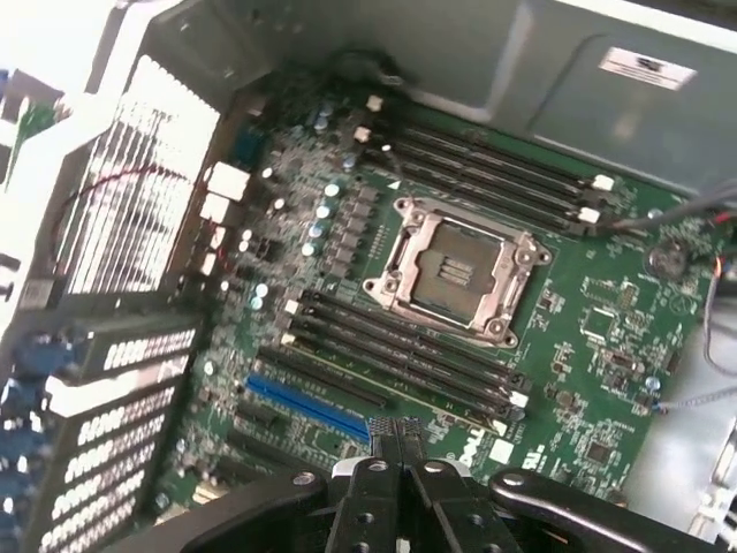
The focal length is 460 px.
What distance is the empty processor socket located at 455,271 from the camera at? About 28.6 cm
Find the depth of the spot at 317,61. About 28.7 cm
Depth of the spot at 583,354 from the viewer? About 27.7 cm
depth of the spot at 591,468 About 27.7 cm
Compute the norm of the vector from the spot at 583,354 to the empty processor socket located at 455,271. About 9.3 cm
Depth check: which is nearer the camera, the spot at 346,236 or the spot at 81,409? The spot at 81,409
